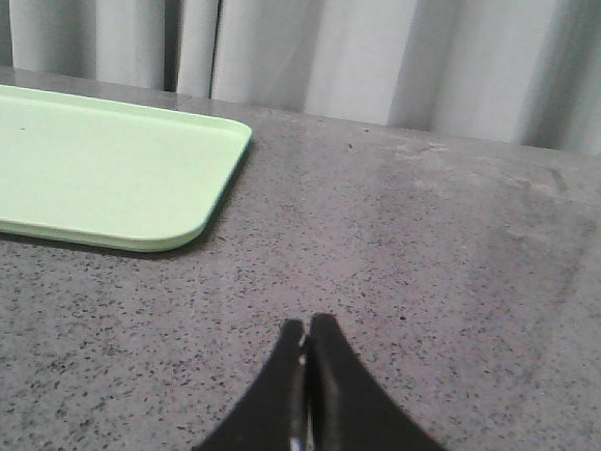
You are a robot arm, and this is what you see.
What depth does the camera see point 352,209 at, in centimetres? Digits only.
38.9
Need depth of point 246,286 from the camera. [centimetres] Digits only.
27.9
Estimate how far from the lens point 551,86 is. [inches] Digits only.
24.6
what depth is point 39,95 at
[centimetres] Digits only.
51.8
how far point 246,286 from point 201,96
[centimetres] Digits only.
42.6
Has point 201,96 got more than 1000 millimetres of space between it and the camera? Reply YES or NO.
NO
